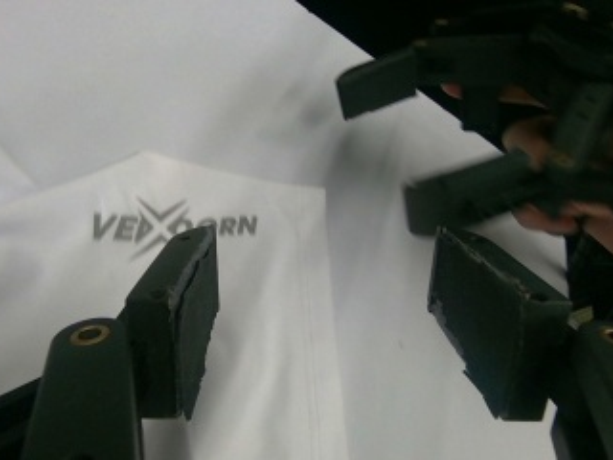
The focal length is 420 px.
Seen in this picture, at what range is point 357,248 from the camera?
0.209 meters

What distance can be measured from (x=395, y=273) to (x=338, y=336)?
0.053m

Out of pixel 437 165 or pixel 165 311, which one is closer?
pixel 165 311

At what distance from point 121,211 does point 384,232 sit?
131 mm

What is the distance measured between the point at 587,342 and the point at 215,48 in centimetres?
22.5

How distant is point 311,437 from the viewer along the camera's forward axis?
0.500 ft

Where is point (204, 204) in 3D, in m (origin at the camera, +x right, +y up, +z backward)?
(-0.044, 0.011, -0.178)

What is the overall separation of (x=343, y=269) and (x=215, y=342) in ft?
0.239

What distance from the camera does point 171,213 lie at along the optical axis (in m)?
0.168

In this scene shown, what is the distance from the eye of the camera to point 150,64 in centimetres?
20.2

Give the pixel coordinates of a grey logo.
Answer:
[173, 225]

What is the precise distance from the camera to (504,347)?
0.248 ft

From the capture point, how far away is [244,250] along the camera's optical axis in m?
0.177

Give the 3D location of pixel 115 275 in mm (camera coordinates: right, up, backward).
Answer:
(-68, -16, -146)

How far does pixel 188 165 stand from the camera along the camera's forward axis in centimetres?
18.4

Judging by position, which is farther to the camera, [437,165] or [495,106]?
[437,165]

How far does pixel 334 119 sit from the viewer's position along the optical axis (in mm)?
251

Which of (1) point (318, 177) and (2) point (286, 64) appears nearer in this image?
(1) point (318, 177)
